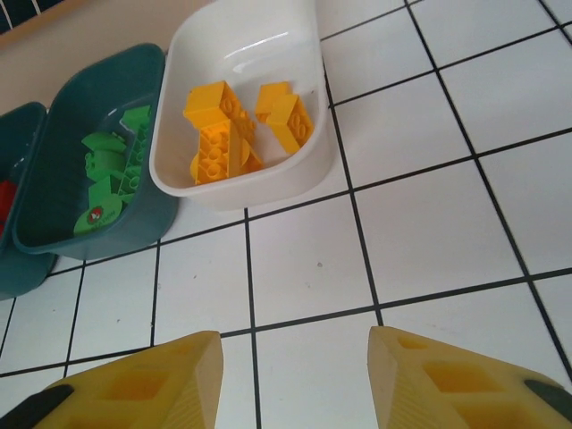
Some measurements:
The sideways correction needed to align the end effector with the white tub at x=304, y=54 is 1.7 centimetres right.
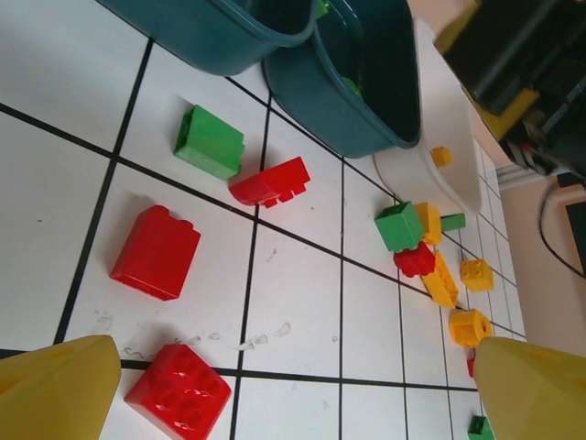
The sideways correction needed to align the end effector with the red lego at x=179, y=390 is 5.4 centimetres left.
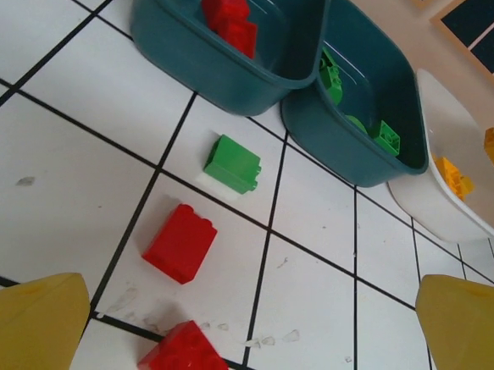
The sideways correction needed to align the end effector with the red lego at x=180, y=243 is 4.3 centimetres left.
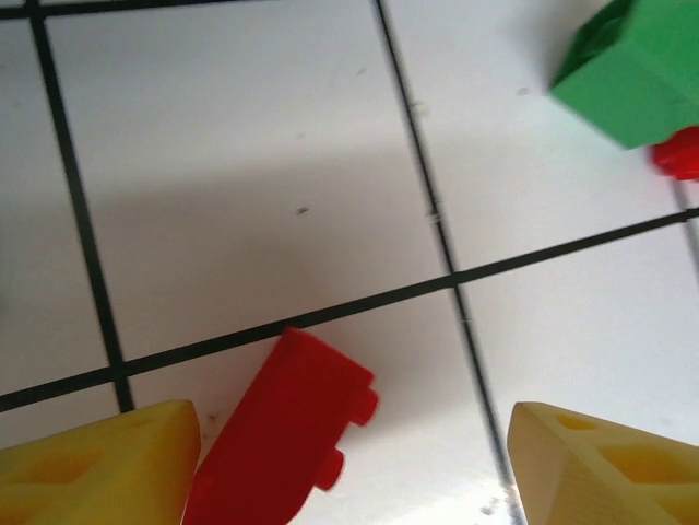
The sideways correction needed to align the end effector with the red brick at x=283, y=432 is 1.6 centimetres left.
